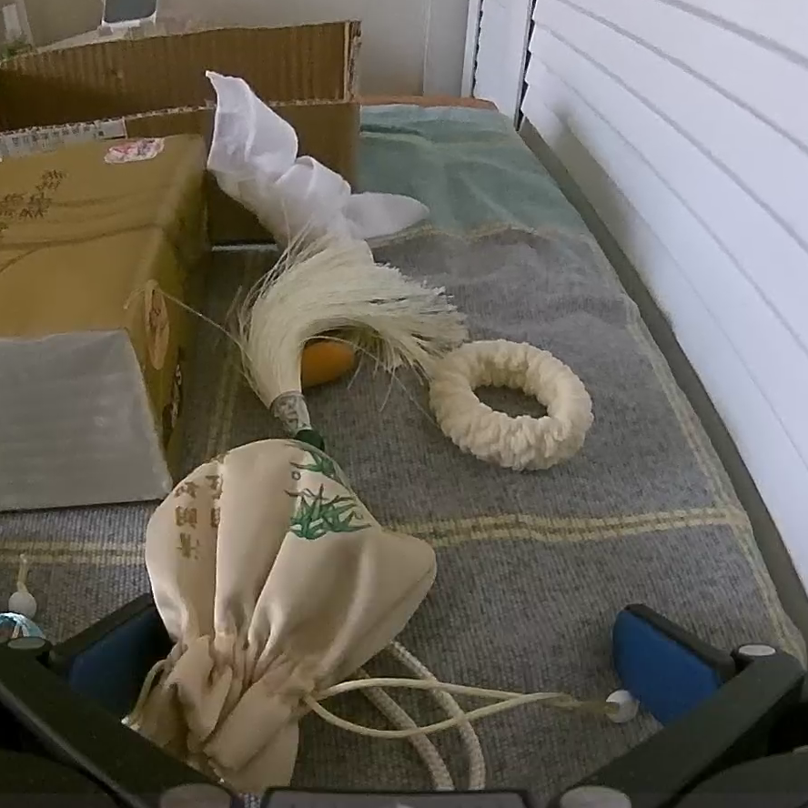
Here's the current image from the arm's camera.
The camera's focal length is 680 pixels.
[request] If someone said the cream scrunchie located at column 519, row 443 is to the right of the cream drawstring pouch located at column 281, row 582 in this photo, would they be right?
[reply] yes
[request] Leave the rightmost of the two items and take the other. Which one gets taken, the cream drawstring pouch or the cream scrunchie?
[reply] the cream drawstring pouch
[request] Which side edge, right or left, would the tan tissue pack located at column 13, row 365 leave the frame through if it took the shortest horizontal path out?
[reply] left
